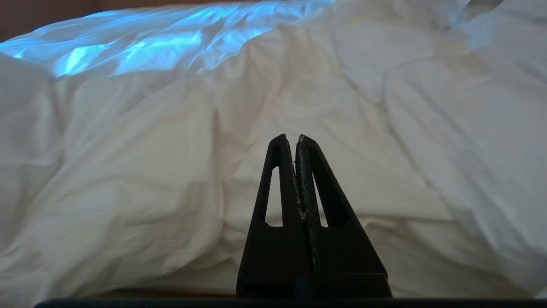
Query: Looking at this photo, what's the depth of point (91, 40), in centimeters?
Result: 97 centimeters
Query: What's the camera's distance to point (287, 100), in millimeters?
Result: 486 millimeters
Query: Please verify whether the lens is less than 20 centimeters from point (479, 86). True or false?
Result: False
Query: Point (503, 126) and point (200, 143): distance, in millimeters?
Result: 381 millimeters
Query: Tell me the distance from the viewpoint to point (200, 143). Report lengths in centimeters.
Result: 40 centimeters
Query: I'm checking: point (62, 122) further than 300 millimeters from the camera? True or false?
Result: True
